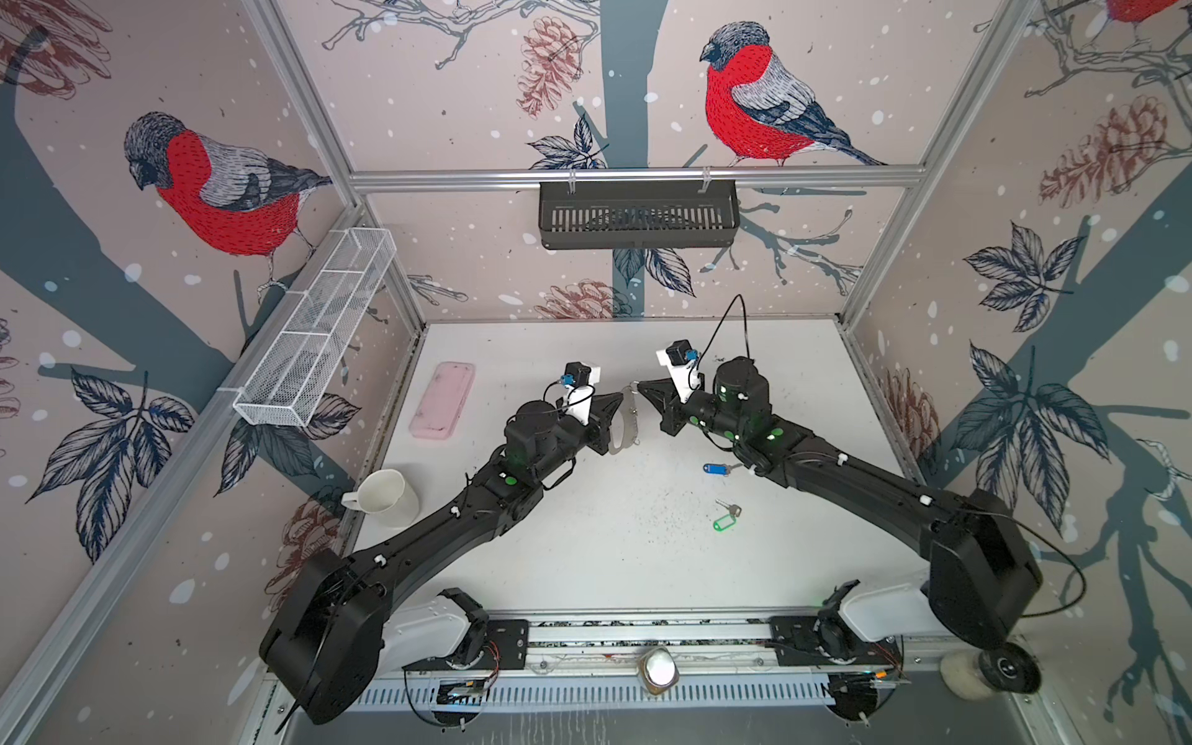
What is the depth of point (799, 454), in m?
0.577
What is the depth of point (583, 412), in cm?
68.7
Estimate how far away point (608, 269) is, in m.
1.178
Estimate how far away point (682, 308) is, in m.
1.274
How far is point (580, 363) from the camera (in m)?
0.684
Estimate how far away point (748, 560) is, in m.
0.835
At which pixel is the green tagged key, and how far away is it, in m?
(724, 522), 0.883 m
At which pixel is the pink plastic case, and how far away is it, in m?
(437, 416), 1.030 m
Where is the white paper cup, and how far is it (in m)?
(383, 488), 0.828 m
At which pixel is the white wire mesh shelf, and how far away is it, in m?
(336, 291), 0.879 m
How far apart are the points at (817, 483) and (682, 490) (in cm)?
39.9
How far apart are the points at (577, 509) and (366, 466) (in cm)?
51.0
